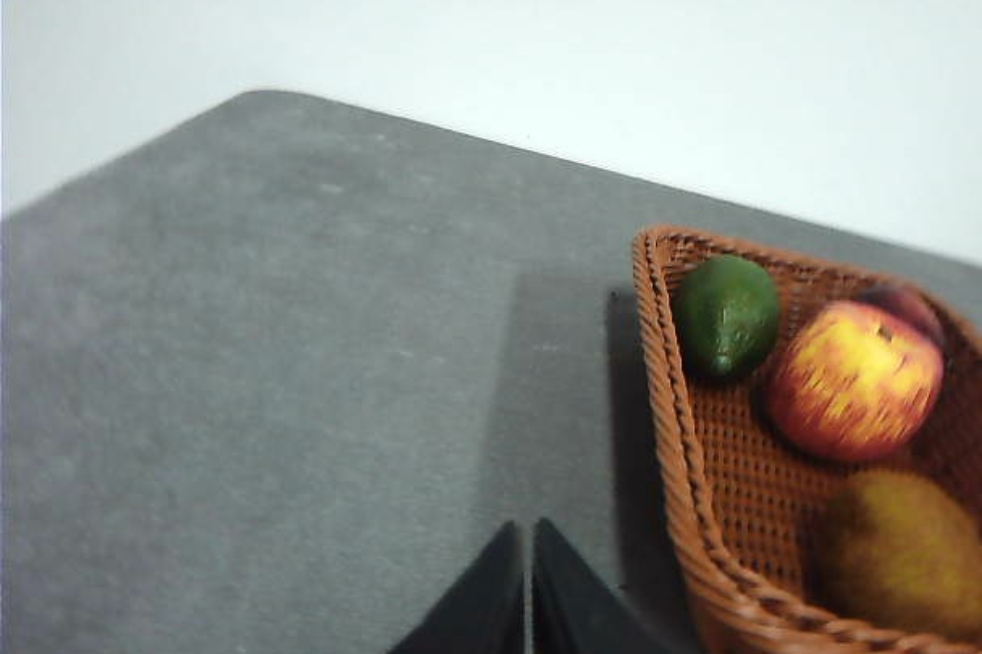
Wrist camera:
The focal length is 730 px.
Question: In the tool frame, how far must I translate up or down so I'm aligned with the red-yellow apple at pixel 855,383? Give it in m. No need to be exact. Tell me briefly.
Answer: You'd move 0.05 m down.

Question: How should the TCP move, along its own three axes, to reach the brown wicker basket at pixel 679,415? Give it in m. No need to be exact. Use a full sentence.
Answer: Move the gripper 0.06 m right, 0.04 m down and 0.15 m forward.

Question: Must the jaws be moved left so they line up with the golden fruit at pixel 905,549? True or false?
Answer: false

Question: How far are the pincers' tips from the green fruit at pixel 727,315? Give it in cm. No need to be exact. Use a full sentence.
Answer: Measured from the fingertips, the green fruit at pixel 727,315 is 27 cm away.

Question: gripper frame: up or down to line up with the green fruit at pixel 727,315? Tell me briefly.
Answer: The gripper should go down.

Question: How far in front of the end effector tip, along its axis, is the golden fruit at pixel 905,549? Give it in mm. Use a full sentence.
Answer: To be level with the golden fruit at pixel 905,549, the gripper must still advance 107 mm.

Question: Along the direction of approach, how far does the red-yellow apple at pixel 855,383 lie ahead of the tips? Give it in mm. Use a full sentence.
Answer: The gripper's remaining advance to be level with the red-yellow apple at pixel 855,383 is 191 mm.

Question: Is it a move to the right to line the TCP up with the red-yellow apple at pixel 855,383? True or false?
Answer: true

